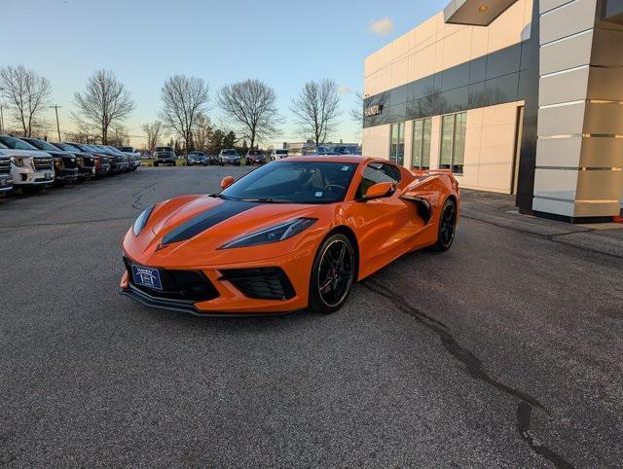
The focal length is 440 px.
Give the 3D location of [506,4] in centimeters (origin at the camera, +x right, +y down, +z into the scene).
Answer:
(624, -736, 1411)

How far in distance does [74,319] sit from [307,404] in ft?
7.19

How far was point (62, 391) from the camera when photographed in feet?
8.15

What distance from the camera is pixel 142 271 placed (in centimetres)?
327

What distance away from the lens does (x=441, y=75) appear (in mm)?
19359

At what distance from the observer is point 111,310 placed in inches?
145

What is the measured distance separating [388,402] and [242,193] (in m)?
2.70

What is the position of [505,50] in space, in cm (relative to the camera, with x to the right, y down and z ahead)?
(670, -636, 1522)

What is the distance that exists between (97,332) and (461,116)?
17771mm

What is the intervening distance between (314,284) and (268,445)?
1.49 metres

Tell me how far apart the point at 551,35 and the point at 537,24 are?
51.7 inches

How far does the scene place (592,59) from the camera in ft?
26.9

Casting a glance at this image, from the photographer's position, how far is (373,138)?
28.2m

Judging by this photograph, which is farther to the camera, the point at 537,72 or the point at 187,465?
the point at 537,72

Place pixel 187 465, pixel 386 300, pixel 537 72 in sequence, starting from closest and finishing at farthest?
pixel 187 465, pixel 386 300, pixel 537 72

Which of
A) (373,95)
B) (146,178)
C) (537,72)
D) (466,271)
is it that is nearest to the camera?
(466,271)

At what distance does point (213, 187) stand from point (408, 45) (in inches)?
534

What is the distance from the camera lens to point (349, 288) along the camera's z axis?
151 inches

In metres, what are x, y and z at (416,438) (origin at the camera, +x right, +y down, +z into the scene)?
(0.50, 0.98, 2.11)

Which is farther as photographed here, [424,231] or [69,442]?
[424,231]

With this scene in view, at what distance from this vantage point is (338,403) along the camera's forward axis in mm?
2402

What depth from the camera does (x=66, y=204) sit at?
11047mm
